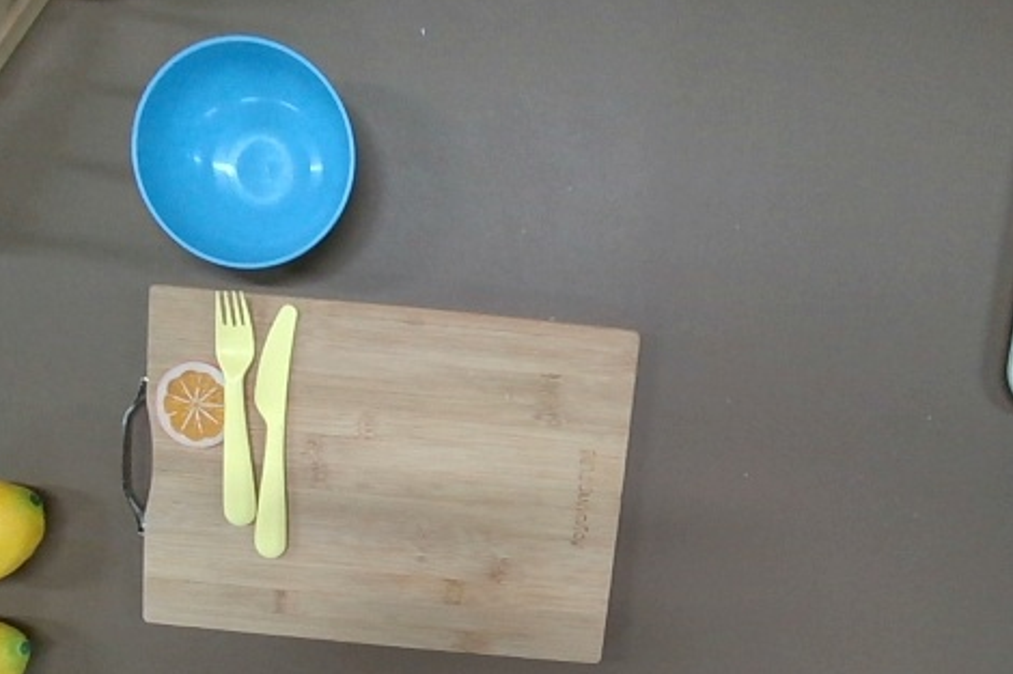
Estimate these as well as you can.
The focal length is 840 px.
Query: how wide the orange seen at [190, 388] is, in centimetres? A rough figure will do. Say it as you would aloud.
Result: Five centimetres.
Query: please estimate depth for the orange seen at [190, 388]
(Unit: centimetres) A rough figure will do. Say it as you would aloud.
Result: Fifty-six centimetres.
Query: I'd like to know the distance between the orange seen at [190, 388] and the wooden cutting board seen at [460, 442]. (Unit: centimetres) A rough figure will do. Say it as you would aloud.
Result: Nineteen centimetres.
